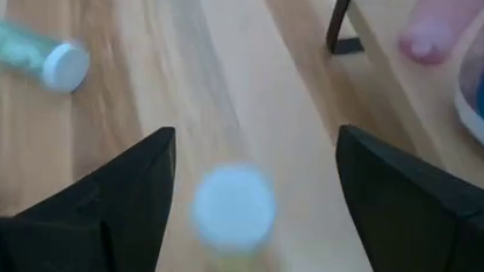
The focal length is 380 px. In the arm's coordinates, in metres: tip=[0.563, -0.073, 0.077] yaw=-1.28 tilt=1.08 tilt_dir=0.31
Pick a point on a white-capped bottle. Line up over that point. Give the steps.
White-capped bottle: at (232, 208)
Spot straight below the gripper: (258, 170)
Offset right in the image ~ -0.009 m
Offset up in the image ~ -0.013 m
Image right, in the arm's axes = (cos(yaw), sin(yaw)) = (cos(-1.28), sin(-1.28)) = (0.287, -0.958)
Image up, in the arm's axes = (-sin(yaw), cos(yaw)) = (0.958, 0.287)
Move = offset right * image right + offset up * image up = -0.009 * (0.287, -0.958) + (-0.013) * (0.958, 0.287) = (-0.015, 0.005) m
New position = tip + move = (0.563, -0.073) + (-0.015, 0.005) = (0.548, -0.068) m
Length of the move = sqrt((-0.015)**2 + 0.005**2) = 0.016 m
Already lined up (within 0.02 m)? 0.016 < 0.02, so yes
